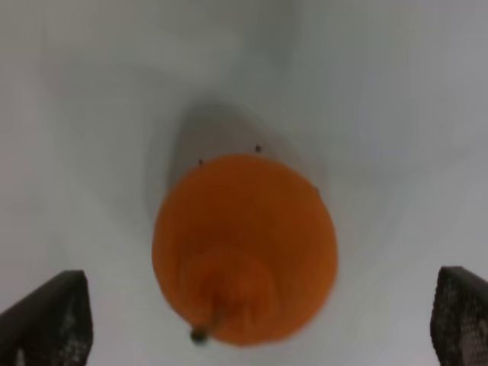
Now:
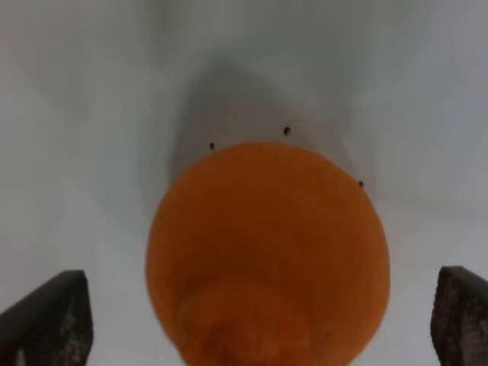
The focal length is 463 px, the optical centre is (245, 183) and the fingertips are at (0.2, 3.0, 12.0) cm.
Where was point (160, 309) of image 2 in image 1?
[163, 279]
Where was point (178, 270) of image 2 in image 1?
[179, 245]
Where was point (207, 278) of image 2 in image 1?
[201, 247]
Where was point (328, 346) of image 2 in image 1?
[289, 297]
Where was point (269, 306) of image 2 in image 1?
[246, 264]
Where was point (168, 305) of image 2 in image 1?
[171, 271]
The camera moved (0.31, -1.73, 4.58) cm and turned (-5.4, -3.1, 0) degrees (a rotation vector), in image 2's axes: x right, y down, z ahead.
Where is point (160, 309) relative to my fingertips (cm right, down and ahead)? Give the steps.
Match in image 1: (163, 279)
Lens distortion: small
With the camera's turn undone = (163, 279) rotated by (5.4, 3.1, 0) degrees = (190, 234)
Parallax in y = 234 - 309 = -75 px
Pixels from centre = 234 - 183 = 51 px
Depth = (focal length · move down - pixels from centre · move ahead) / parallax = (463 · (-1.73) - 51 · 4.58) / (-75) = (-800.99 - 233.58) / (-75) = -1034.57 / (-75) = 13.8 cm
Right of the camera = (x - centre x) · depth / focal length = (160 - 245) · 13.8 / 463 = -2.5 cm
Down from the camera = (y - centre y) · depth / focal length = (309 - 183) · 13.8 / 463 = 3.8 cm
Offset = (right, down, depth) - fingertips = (-2.5, 3.8, 13.8) - (0.2, 3.0, 12.0) = (-2.7, 0.8, 1.8) cm
Between the fingers? no
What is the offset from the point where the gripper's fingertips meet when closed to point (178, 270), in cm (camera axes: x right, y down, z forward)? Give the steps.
Match in image 1: (179, 245)
Lens distortion: small
With the camera's turn undone = (179, 245) rotated by (5.4, 3.1, 0) degrees = (205, 201)
Parallax in y = 201 - 270 = -69 px
Pixels from centre = 201 - 183 = 18 px
Depth = (focal length · move down - pixels from centre · move ahead) / parallax = (463 · (-1.73) - 18 · 4.58) / (-69) = (-800.99 - 82.44) / (-69) = -883.43 / (-69) = 12.8 cm
Right of the camera = (x - centre x) · depth / focal length = (178 - 245) · 12.8 / 463 = -1.9 cm
Down from the camera = (y - centre y) · depth / focal length = (270 - 183) · 12.8 / 463 = 2.4 cm
Offset = (right, down, depth) - fingertips = (-1.9, 2.4, 12.8) - (0.2, 3.0, 12.0) = (-2.1, -0.6, 0.8) cm
Between the fingers? maybe
